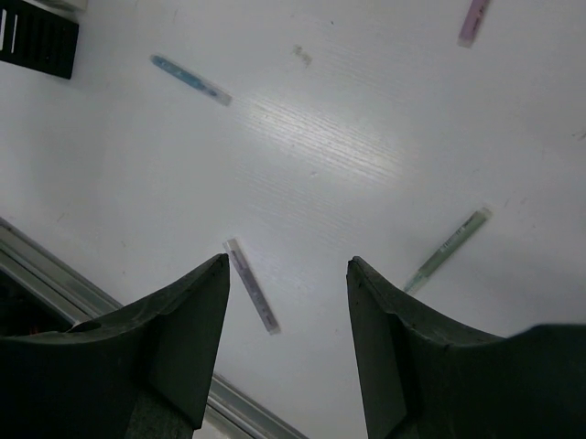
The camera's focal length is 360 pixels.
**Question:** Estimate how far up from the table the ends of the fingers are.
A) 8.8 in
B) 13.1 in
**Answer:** A

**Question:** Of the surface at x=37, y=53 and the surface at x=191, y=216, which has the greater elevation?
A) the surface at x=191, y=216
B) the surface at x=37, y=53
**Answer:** B

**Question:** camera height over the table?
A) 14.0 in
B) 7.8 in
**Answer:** A

